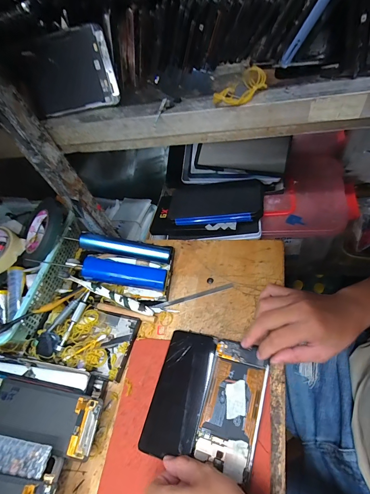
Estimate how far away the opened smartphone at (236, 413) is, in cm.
33.2
